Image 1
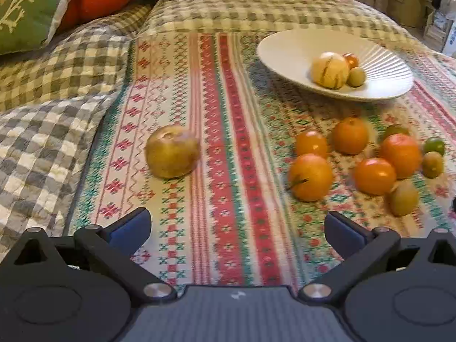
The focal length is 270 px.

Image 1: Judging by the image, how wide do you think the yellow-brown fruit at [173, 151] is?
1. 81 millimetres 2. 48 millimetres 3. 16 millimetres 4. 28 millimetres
2
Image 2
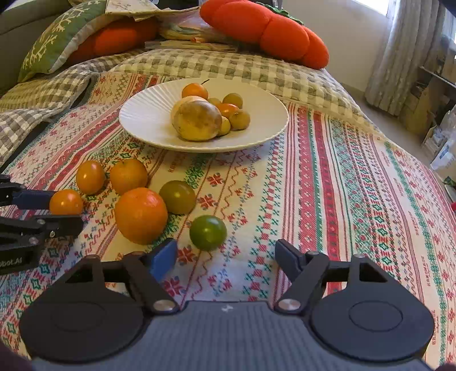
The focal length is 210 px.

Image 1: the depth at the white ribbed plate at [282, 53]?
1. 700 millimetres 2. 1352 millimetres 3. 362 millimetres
3
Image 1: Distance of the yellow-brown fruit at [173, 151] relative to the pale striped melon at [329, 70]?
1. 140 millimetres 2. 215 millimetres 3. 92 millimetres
2
